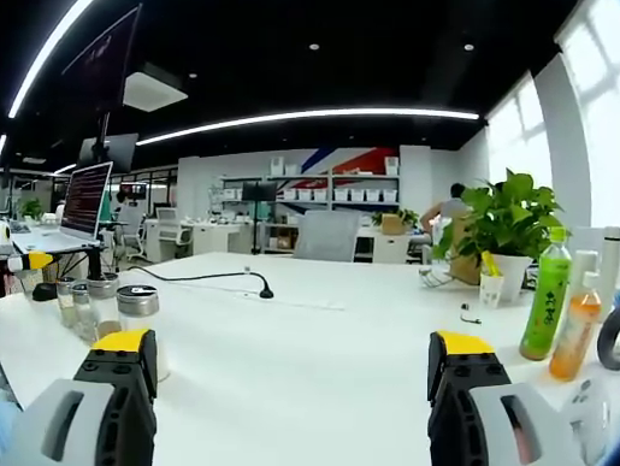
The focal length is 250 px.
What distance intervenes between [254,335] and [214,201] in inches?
212.96

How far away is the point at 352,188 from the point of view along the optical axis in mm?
5118

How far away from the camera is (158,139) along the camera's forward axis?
405.9 centimetres

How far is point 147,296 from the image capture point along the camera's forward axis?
0.24m

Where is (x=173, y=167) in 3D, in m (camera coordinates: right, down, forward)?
(-3.194, -1.512, 5.223)

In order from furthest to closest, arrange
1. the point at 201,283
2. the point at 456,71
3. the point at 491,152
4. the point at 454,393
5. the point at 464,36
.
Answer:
the point at 491,152 > the point at 456,71 > the point at 464,36 > the point at 201,283 > the point at 454,393

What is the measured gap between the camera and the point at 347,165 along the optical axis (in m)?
5.16

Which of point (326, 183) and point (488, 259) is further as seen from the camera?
point (326, 183)

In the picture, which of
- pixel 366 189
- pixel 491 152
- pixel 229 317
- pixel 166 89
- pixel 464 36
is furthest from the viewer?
pixel 366 189

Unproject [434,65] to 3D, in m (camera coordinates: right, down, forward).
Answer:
(1.472, -1.887, 2.194)

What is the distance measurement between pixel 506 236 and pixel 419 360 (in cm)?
41.0

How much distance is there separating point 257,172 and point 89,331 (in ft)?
17.54

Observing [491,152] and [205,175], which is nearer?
[491,152]

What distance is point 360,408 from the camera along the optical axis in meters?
0.24

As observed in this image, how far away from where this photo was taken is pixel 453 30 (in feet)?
4.95

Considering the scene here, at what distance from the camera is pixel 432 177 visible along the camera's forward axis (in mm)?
4830

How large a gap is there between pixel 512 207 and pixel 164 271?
108.9 centimetres

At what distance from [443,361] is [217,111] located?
4.34 metres

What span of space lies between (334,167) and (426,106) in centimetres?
242.0

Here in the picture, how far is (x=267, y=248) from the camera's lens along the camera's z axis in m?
5.17

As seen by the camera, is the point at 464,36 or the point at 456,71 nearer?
the point at 464,36

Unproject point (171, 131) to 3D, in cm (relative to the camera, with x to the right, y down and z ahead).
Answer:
(-259.1, -189.0, 398.7)

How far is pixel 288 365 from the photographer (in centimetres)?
33.3
